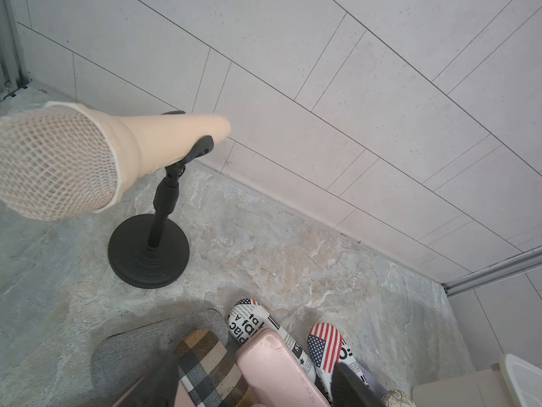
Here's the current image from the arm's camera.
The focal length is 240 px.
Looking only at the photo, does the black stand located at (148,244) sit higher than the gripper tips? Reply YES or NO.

YES

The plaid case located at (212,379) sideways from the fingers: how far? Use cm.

left: 4.9 centimetres

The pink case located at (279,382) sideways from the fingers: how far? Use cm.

right: 3.0 centimetres

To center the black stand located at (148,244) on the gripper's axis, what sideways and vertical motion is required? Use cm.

left: 15.8 centimetres and down: 9.1 centimetres

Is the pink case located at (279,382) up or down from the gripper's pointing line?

down

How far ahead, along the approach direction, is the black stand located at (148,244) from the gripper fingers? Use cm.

24.0 centimetres

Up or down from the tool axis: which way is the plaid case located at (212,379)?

down

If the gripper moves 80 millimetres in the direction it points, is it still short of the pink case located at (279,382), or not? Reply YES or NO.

YES

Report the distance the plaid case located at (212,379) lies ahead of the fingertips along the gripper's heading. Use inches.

4.2 inches

